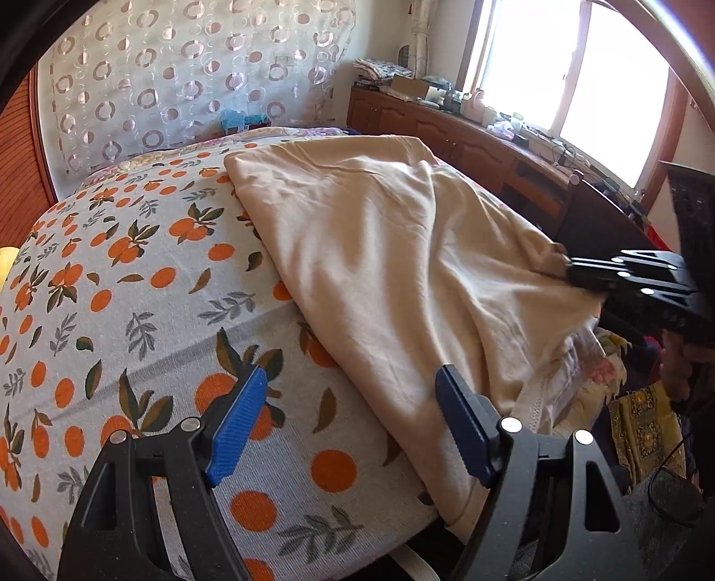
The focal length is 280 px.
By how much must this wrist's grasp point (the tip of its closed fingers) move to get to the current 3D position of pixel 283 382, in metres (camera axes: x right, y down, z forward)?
(-0.033, 0.005, 0.002)

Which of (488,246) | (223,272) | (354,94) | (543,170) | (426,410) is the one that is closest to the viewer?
(426,410)

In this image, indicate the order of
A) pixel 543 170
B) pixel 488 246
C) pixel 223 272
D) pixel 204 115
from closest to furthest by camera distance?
pixel 223 272, pixel 488 246, pixel 543 170, pixel 204 115

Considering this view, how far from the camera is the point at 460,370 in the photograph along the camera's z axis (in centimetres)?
14.1

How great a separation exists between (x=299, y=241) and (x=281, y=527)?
170 millimetres

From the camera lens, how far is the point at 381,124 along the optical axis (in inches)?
63.98

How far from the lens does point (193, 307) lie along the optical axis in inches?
5.89

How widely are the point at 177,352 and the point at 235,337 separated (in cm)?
3.5

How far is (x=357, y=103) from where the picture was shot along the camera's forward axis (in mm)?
1717

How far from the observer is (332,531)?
88 mm

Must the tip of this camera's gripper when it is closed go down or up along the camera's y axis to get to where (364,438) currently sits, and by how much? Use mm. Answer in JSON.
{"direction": "down", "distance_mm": 30}

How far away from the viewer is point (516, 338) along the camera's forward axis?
0.161 meters

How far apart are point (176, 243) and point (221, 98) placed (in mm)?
1902

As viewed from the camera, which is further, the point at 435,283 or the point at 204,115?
the point at 204,115

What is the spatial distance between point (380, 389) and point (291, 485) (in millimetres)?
61

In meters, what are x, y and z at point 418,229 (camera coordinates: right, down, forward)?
(0.051, -0.055, 0.201)

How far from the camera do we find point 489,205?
25.4 centimetres

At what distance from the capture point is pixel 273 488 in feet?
0.319

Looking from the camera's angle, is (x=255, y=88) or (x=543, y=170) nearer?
(x=543, y=170)

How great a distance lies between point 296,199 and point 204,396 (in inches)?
6.66

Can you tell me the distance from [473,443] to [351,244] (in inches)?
5.77

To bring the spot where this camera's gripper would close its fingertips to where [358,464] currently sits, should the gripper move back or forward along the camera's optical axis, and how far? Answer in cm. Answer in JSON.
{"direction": "back", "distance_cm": 1.9}

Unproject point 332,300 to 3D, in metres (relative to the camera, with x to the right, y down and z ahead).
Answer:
(-0.010, -0.001, 0.153)

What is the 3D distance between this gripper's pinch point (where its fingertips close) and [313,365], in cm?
2.2

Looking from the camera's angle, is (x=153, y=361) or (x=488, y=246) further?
(x=488, y=246)

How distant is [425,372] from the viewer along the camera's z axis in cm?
13.3

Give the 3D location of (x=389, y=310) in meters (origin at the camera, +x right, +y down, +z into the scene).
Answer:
(0.022, 0.005, 0.157)
